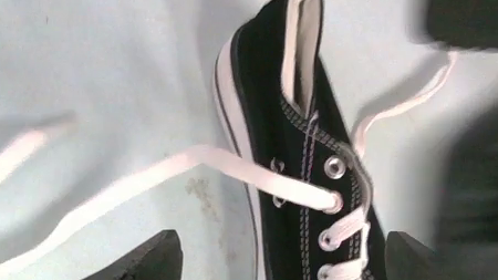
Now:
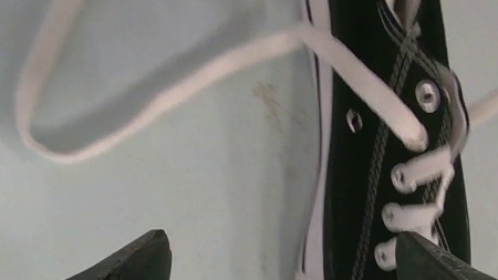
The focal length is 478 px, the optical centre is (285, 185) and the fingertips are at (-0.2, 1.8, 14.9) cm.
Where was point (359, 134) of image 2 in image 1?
[284, 209]
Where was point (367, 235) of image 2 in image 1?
out of view
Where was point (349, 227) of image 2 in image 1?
out of view
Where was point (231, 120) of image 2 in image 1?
[170, 217]
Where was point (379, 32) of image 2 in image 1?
[286, 124]
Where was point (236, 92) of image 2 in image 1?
[170, 191]
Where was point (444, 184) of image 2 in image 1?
[363, 237]
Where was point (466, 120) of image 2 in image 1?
[369, 183]
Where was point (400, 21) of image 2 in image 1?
[300, 112]
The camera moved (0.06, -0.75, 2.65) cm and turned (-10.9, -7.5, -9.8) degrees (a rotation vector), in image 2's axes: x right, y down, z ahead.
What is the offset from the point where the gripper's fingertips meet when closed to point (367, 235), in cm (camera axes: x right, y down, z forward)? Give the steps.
In image 1: out of view, so can't triangulate
Depth by eye ≈ 19.5 cm
Right of the camera = (x - centre x) · depth / focal length = (367 - 285) · 19.5 / 478 = 3.3 cm
Down from the camera = (y - centre y) · depth / focal length = (235 - 185) · 19.5 / 478 = 2.0 cm
Offset = (right, down, depth) - fingertips = (3.3, 2.0, 19.5) - (-0.2, 1.8, 14.9) = (3.5, 0.2, 4.6) cm
Between the fingers? no
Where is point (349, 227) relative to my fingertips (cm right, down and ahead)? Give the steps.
In image 1: out of view, so can't triangulate
Depth by eye ≈ 19.9 cm
Right of the camera = (x - centre x) · depth / focal length = (349 - 285) · 19.9 / 478 = 2.7 cm
Down from the camera = (y - centre y) · depth / focal length = (227 - 185) · 19.9 / 478 = 1.7 cm
Offset = (right, down, depth) - fingertips = (2.7, 1.7, 19.9) - (-0.2, 1.8, 14.9) = (2.9, -0.1, 5.0) cm
Between the fingers? no
